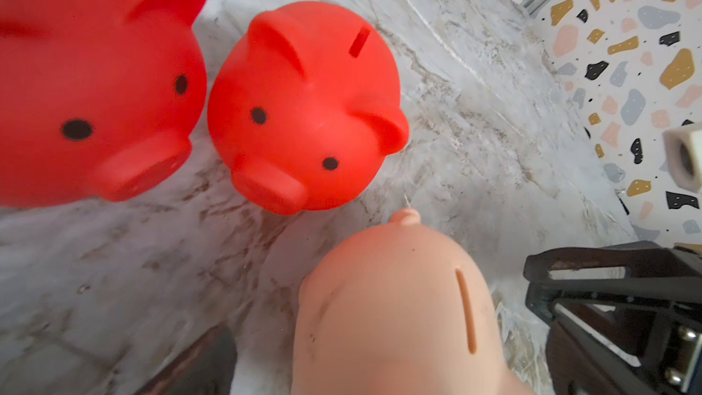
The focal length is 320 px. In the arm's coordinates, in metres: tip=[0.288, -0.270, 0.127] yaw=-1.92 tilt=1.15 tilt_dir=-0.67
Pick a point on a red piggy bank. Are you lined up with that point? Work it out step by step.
Red piggy bank: pixel (73, 65)
Where the gripper would land if lowered vertically: (327, 349)
Error right in the image ≈ -0.102 m
Error up in the image ≈ 0.066 m
Image right, in the arm's axes = (cos(yaw), sin(yaw)) = (cos(-1.92), sin(-1.92)) = (-0.342, -0.940)
Image up, in the arm's axes = (-sin(yaw), cos(yaw)) = (0.940, -0.342)
Move = error right * image right + error up * image up = -0.102 * (-0.342, -0.940) + 0.066 * (0.940, -0.342) = (0.097, 0.073) m
New position = tip + move = (0.288, -0.270) + (0.097, 0.073) = (0.385, -0.197) m
Length of the move = sqrt(0.097^2 + 0.073^2) = 0.121 m
Lined up (within 0.02 m)? 0.121 >= 0.02, so no
